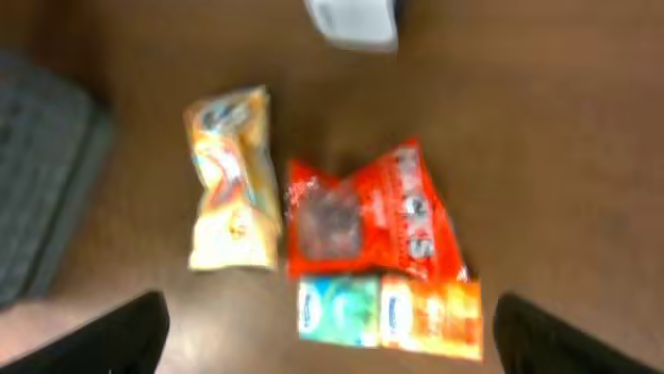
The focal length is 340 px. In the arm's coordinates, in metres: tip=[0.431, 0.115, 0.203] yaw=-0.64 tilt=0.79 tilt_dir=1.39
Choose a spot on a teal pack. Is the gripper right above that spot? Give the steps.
Teal pack: pixel (337, 299)
Spot straight below the gripper: (427, 288)
Error right in the image ≈ -0.075 m
Error up in the image ≈ -0.011 m
Image right, in the arm's axes = (cos(yaw), sin(yaw)) = (cos(-0.64), sin(-0.64)) = (0.802, -0.597)
Image up, in the arm's axes = (-sin(yaw), cos(yaw)) = (0.597, 0.802)
Move = error right * image right + error up * image up = -0.075 * (0.802, -0.597) + (-0.011) * (0.597, 0.802) = (-0.067, 0.036) m
New position = tip + move = (0.431, 0.115) + (-0.067, 0.036) = (0.364, 0.151) m
Distance to move = sqrt((-0.067)^2 + 0.036^2) = 0.076 m
Lined up (within 0.02 m)? 0.076 >= 0.02, so no
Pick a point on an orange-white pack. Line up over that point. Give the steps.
Orange-white pack: pixel (369, 222)
Spot straight below the gripper: (427, 288)
Error right in the image ≈ -0.042 m
Error up in the image ≈ 0.052 m
Image right, in the arm's axes = (cos(yaw), sin(yaw)) = (cos(-0.64), sin(-0.64)) = (0.802, -0.597)
Image up, in the arm's axes = (-sin(yaw), cos(yaw)) = (0.597, 0.802)
Move = error right * image right + error up * image up = -0.042 * (0.802, -0.597) + 0.052 * (0.597, 0.802) = (-0.003, 0.067) m
New position = tip + move = (0.431, 0.115) + (-0.003, 0.067) = (0.428, 0.182) m
Distance to move = sqrt((-0.003)^2 + 0.067^2) = 0.067 m
Lined up already (within 0.02 m)? 0.067 >= 0.02, so no
